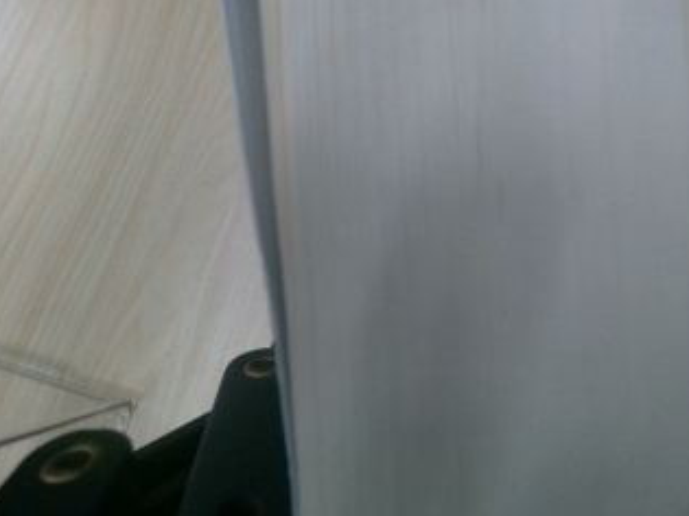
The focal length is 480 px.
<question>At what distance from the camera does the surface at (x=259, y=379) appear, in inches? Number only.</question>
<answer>3.3</answer>
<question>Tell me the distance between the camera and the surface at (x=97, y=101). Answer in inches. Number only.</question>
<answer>13.0</answer>
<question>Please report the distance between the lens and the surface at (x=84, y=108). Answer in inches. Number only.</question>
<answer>13.0</answer>
